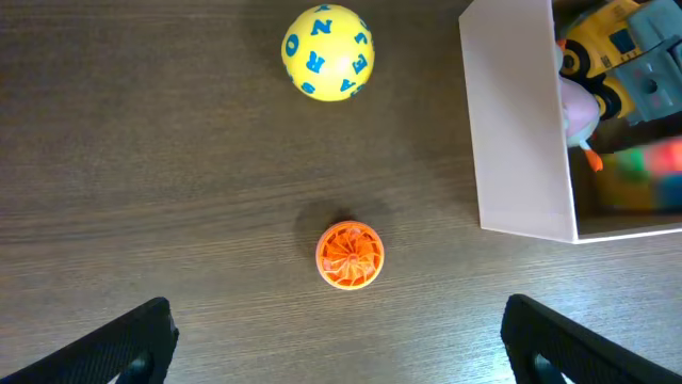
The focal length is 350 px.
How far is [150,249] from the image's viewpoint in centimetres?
26.8

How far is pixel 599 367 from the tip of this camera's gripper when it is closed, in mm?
58

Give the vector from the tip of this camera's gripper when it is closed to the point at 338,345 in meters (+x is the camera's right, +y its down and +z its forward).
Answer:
(-0.002, 0.091, 0.188)

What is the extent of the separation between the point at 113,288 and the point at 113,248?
31 mm

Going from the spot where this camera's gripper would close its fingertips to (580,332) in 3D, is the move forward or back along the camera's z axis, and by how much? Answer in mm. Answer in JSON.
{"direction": "back", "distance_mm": 25}

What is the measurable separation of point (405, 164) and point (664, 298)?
0.903 feet

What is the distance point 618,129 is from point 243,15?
0.346 metres

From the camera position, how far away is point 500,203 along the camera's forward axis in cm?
26.6

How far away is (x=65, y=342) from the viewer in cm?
25.9

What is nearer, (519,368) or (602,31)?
(519,368)

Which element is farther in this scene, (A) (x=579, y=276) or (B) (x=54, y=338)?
(A) (x=579, y=276)

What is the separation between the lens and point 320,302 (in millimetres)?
282

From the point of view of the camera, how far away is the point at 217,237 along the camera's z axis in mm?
274

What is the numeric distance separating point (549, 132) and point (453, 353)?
196 mm

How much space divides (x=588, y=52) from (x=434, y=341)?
266 millimetres

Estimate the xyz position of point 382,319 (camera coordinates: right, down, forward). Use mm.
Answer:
(33, 105, 287)

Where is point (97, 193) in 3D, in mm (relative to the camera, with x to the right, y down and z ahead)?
(-189, 0, 264)

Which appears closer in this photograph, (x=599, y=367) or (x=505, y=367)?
(x=599, y=367)

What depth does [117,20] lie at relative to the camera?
10.59 inches

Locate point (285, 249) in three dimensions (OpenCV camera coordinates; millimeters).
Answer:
(-46, 45, 280)

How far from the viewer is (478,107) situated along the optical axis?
28.3 centimetres

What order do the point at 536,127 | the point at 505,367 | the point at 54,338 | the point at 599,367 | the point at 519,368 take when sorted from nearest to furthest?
the point at 599,367
the point at 519,368
the point at 536,127
the point at 54,338
the point at 505,367

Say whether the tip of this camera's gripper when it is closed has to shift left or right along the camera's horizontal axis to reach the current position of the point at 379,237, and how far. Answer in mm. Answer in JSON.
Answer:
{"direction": "right", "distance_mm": 32}

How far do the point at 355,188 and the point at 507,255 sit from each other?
0.147 meters

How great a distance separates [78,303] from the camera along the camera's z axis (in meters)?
0.261

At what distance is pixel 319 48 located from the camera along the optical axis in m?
0.224

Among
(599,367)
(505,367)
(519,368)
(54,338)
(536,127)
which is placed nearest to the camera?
(599,367)
